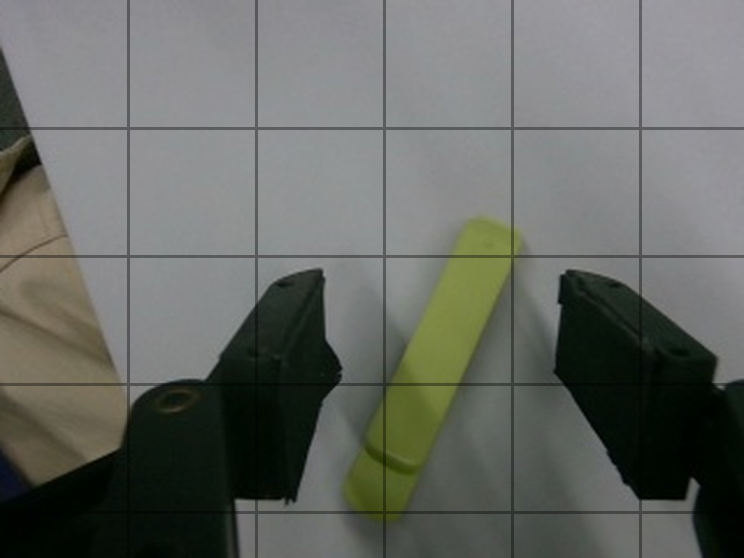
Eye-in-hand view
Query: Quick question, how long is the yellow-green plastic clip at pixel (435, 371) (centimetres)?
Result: 7.0 cm.
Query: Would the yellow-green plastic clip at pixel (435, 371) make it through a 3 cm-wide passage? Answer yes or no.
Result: Yes.
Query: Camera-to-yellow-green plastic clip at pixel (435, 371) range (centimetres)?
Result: 11.0 cm.
